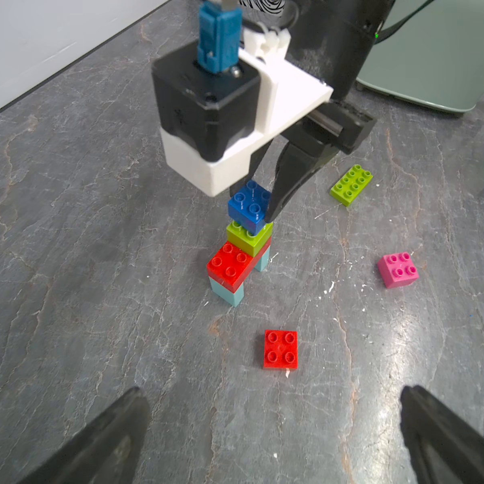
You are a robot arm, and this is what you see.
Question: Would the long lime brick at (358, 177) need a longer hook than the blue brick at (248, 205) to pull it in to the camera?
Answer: yes

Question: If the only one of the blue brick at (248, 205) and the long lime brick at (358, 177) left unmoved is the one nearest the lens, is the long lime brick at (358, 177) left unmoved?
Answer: no

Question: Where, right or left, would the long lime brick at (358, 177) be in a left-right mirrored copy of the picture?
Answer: left

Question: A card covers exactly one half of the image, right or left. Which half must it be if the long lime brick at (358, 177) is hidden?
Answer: right

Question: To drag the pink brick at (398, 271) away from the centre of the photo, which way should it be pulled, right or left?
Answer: right

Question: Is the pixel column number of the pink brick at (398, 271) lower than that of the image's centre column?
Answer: no

